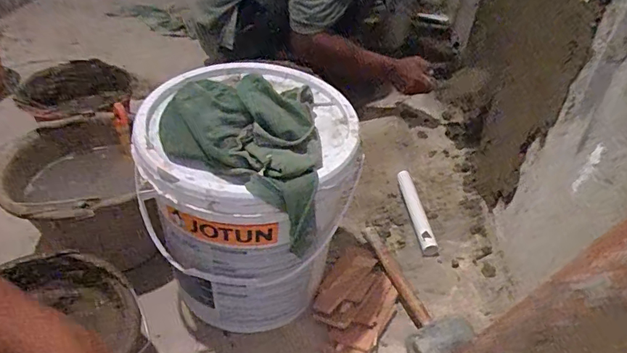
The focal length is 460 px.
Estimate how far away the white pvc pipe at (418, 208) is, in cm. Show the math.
Opposite edges: (402, 170), (432, 256)
Real size ≈ 19.5 cm
Apparent size = sqrt((432 - 402)^2 + (256 - 170)^2) = 91 px
Depth = focal length * real size / apparent size = 460 * 19.5 / 91 = 98.6 cm
